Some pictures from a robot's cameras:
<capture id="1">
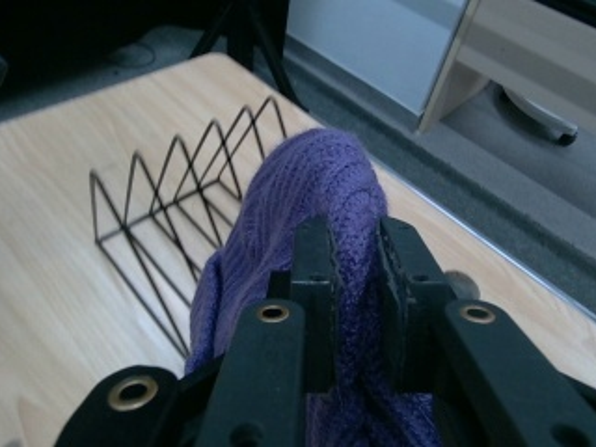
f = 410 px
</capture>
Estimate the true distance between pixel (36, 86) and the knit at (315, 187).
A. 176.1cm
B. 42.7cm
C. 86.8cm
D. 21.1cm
A. 176.1cm
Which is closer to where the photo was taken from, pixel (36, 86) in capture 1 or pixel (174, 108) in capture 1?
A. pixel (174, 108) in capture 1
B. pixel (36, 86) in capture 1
A. pixel (174, 108) in capture 1
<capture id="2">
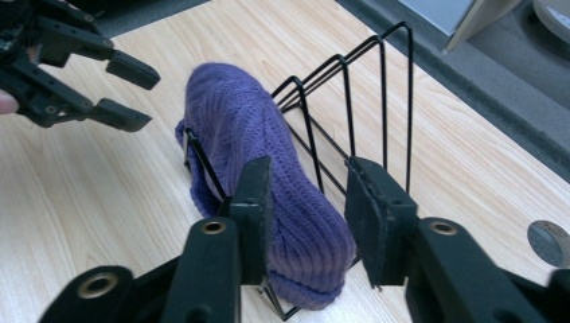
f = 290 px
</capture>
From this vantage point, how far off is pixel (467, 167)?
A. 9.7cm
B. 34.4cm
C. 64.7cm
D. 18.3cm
B. 34.4cm
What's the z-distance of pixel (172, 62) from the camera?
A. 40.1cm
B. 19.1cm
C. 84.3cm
A. 40.1cm
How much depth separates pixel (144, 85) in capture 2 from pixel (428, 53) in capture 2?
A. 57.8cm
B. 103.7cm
B. 103.7cm
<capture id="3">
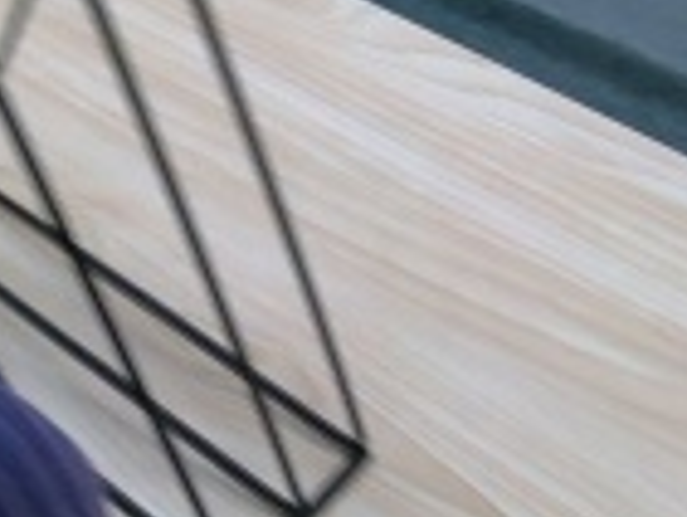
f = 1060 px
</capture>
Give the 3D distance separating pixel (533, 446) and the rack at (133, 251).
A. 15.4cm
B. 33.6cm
A. 15.4cm
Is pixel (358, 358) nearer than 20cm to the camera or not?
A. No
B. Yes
A. No
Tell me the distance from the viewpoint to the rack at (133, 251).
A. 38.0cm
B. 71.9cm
A. 38.0cm
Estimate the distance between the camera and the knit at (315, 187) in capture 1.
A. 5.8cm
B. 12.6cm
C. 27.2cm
B. 12.6cm
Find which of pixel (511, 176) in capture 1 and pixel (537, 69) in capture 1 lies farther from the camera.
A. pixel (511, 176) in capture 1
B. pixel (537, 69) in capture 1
A. pixel (511, 176) in capture 1
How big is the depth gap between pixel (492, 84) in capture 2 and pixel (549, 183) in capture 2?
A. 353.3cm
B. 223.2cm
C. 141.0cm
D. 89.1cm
D. 89.1cm
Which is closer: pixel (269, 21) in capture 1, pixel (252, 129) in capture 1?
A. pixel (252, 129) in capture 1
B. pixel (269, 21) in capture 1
A. pixel (252, 129) in capture 1
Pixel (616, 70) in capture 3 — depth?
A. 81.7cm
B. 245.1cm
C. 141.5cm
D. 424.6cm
C. 141.5cm
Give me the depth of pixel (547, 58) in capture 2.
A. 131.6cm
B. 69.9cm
A. 131.6cm
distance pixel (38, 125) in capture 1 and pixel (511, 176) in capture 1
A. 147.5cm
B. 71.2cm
A. 147.5cm
